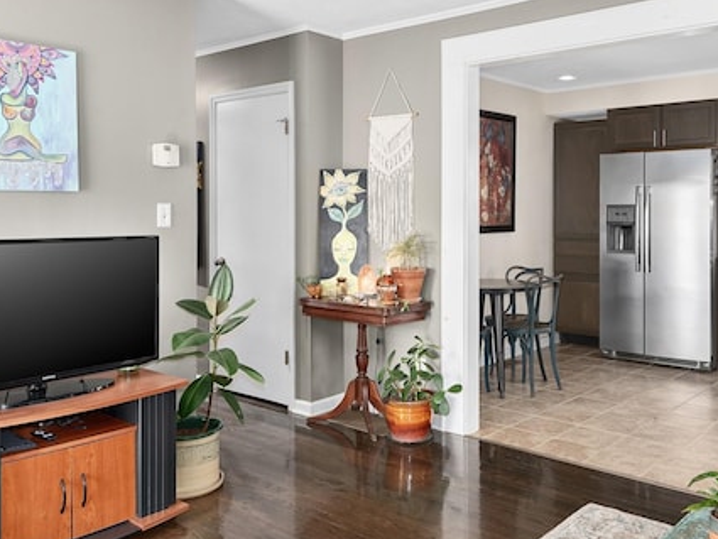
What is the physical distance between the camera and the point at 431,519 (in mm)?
3227

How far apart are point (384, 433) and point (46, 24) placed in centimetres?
286

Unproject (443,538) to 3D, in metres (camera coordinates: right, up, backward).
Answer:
(0.34, -1.09, -3.04)

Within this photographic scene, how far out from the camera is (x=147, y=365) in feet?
12.3

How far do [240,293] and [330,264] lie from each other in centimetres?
78

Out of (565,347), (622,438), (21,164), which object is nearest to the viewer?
(21,164)

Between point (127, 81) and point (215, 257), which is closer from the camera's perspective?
point (127, 81)

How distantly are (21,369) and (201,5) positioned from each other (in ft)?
7.75

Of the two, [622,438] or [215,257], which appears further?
[215,257]

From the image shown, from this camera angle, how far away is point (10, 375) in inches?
114

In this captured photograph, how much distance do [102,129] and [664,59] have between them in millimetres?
4350

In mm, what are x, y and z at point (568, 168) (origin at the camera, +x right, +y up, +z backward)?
(2062, 1000, -7144)

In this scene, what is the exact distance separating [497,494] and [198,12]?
319 cm

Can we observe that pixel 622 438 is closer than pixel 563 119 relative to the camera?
Yes

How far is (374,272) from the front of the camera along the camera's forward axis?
15.4ft

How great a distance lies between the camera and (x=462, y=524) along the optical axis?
3.17 meters

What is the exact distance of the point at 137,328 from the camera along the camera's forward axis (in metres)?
3.29

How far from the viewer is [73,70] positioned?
328 cm

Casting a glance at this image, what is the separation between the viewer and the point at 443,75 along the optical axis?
14.4 ft

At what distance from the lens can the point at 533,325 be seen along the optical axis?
17.9 feet

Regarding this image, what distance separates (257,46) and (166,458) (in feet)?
9.72

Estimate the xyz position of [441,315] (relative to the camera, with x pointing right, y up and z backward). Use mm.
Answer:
(507, -276, -4507)

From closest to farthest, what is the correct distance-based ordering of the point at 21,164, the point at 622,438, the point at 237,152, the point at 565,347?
the point at 21,164 → the point at 622,438 → the point at 237,152 → the point at 565,347
